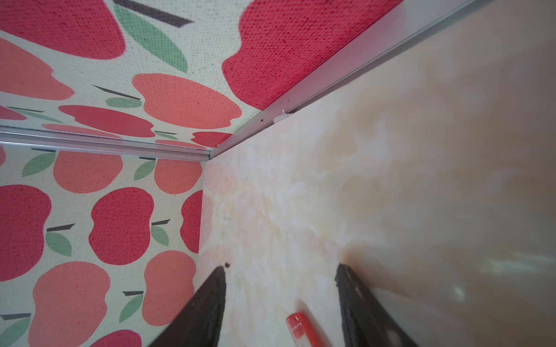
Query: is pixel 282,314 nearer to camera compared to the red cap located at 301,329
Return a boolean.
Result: false
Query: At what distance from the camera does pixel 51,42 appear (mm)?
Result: ~165 mm
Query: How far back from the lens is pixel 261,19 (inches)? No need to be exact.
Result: ~5 in
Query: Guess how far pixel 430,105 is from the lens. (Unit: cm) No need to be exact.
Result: ~7 cm
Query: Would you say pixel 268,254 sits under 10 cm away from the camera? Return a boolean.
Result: false
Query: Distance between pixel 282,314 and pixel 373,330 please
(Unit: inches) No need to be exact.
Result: ~4 in
